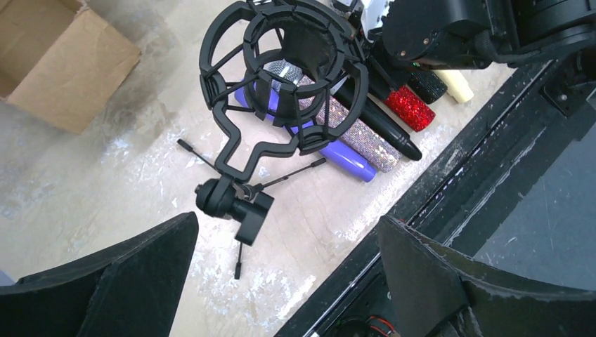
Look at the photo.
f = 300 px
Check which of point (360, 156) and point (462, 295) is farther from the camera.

point (360, 156)

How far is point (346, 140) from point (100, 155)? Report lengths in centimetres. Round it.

roughly 35 cm

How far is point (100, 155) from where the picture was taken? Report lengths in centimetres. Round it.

roughly 42 cm

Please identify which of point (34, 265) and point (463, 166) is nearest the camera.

point (34, 265)

